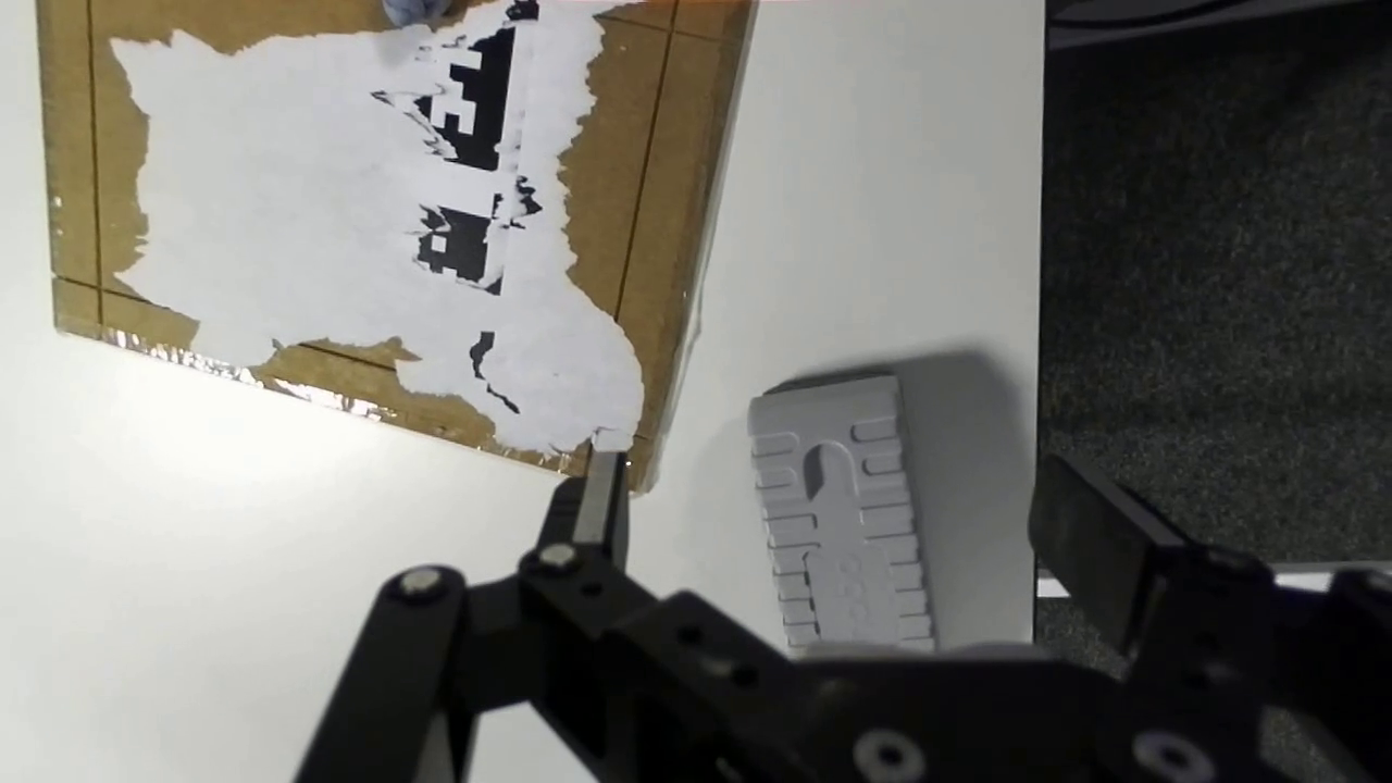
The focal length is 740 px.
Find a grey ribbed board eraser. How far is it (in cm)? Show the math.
Location: (823, 427)
Edges: (767, 531), (914, 510)
Span in pixels = sqrt((914 - 767)^2 + (531 - 510)^2) = 148 px
Real span: about 5.0 cm
Depth = focal length * real span / span in pixels = 740 * 5.0 / 148 = 25.0 cm
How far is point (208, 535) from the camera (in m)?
0.38
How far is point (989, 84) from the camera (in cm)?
26.1
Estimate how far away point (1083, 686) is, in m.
0.08
